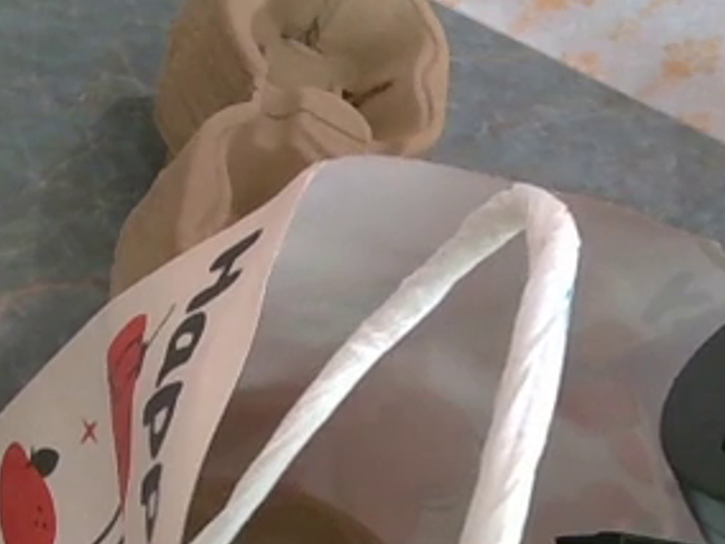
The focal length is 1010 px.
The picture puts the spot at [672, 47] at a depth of 77.3 cm.
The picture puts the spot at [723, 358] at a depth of 13.4 cm.
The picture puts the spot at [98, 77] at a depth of 48.4 cm.
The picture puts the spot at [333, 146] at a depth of 39.7 cm.
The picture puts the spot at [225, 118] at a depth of 37.2 cm.
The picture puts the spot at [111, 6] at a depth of 50.7 cm.
